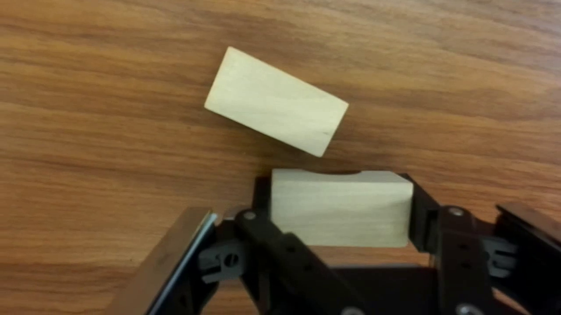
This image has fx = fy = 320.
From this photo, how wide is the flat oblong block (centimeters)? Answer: 3.0
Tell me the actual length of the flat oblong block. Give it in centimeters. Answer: 6.2
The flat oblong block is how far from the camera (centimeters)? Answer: 15.0
